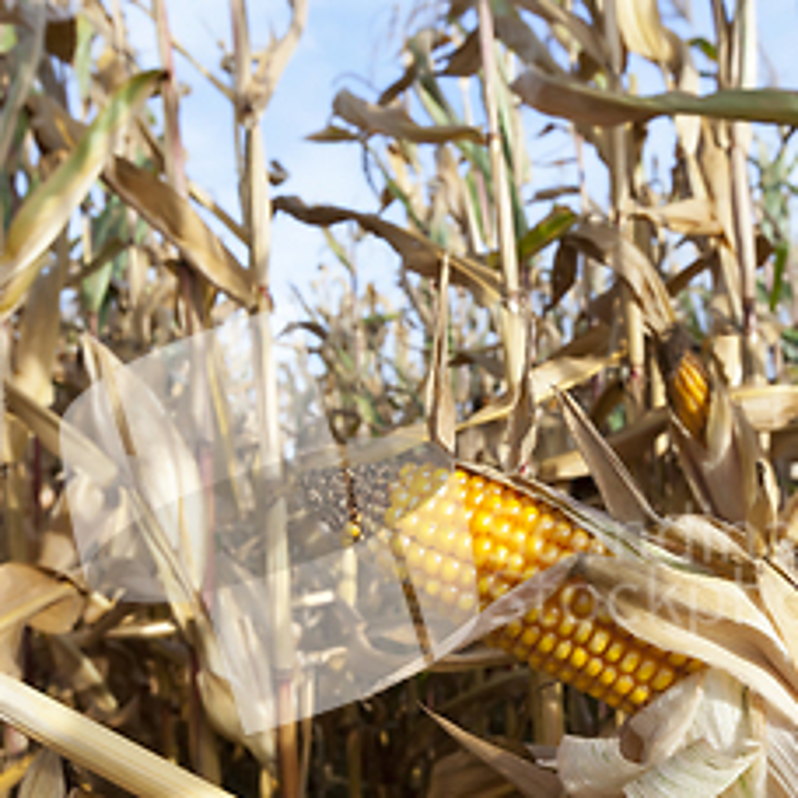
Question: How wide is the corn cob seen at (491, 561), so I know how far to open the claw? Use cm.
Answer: About 5.3 cm

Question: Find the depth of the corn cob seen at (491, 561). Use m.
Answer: About 0.464 m

